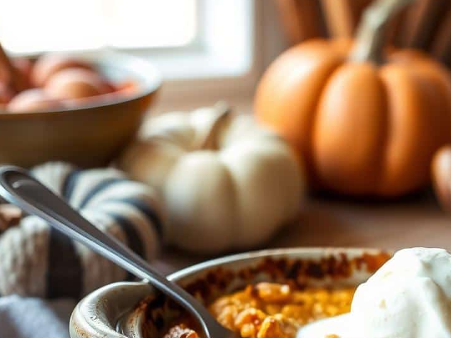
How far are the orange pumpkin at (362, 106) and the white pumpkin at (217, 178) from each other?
13.0 cm
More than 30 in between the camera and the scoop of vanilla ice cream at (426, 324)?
No
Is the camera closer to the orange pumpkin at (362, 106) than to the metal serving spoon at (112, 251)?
No
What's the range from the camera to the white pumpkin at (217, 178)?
68.9 cm
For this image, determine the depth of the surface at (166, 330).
49.1 cm
